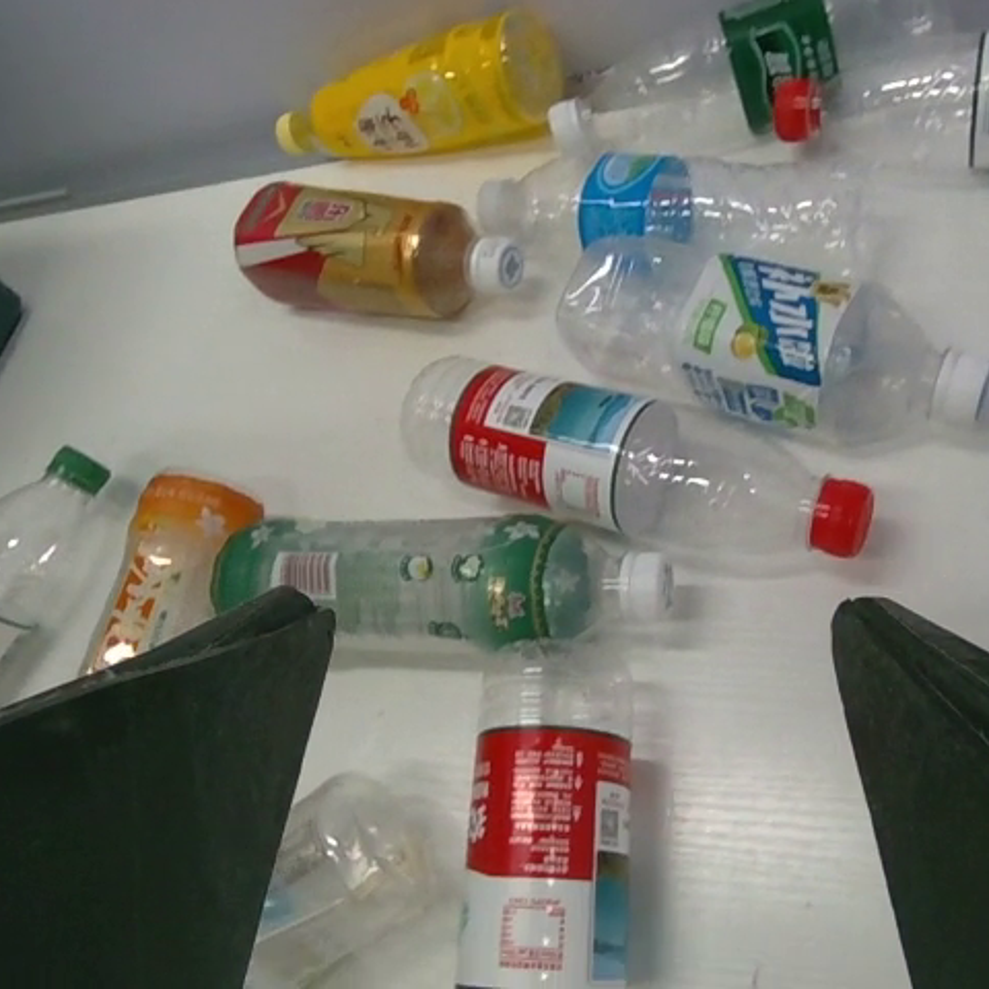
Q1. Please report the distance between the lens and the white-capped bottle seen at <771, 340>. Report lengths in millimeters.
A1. ~379 mm.

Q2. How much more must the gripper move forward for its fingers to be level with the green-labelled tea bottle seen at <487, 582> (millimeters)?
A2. ~127 mm.

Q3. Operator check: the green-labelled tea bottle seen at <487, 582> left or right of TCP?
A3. Left.

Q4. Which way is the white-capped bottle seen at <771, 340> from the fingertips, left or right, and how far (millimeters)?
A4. Right by 78 mm.

